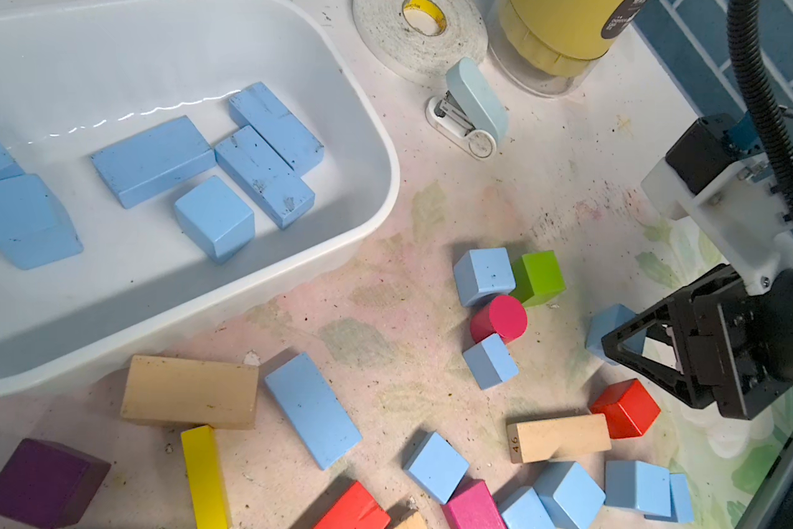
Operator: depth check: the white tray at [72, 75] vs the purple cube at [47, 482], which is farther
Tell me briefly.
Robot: I'd go with the white tray.
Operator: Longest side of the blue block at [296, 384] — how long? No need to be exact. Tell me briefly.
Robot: Approximately 0.06 m.
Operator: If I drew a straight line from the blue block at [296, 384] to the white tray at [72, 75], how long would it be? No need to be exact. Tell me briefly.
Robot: Just about 0.20 m.
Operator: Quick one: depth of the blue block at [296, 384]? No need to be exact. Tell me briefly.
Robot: Looks like 0.24 m.
